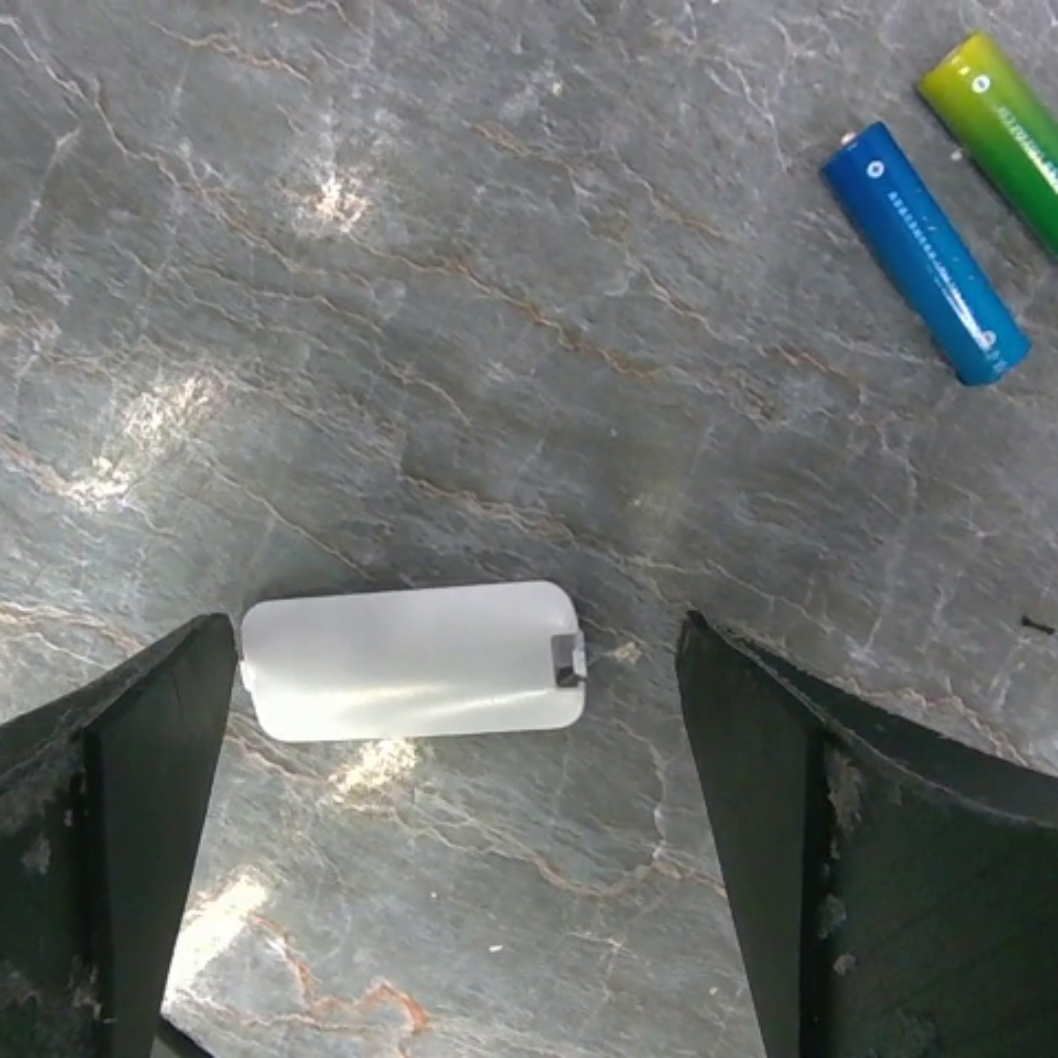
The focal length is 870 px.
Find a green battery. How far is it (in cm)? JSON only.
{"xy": [975, 89], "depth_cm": 12.2}
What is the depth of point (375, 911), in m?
0.169
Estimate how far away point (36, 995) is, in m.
0.081
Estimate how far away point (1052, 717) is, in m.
0.151
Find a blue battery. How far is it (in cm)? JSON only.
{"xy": [871, 175], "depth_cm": 12.6}
